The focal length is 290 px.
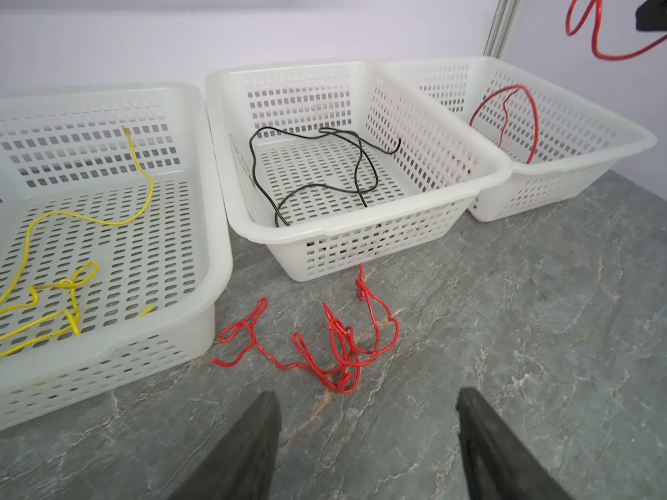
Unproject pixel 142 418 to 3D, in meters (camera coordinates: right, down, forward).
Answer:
(-0.139, 0.116, 0.230)

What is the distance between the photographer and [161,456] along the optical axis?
0.21 m

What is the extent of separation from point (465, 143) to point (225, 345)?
0.31 metres

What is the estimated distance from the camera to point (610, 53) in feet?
1.54

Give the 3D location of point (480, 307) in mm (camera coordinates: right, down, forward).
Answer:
(154, 56, 283)

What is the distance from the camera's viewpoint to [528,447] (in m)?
0.20

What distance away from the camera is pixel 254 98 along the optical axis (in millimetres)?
441

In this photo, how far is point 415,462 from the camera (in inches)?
8.00

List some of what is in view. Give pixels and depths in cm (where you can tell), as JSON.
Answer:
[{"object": "black cable", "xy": [254, 171]}, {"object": "bench", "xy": [569, 347], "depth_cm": 25.4}, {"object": "yellow cable", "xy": [68, 283]}, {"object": "kinked red cable", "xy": [337, 347]}]

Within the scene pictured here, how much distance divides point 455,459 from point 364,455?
6.6cm

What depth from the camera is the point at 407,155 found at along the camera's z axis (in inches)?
15.67

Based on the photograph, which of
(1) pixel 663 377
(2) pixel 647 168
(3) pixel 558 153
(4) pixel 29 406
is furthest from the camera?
(2) pixel 647 168

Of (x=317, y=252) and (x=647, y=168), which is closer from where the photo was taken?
(x=317, y=252)

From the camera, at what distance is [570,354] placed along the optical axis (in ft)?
0.82

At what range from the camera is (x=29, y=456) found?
219mm

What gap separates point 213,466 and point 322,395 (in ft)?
0.59

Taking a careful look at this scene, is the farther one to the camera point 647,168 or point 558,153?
point 647,168

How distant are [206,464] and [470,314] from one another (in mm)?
269
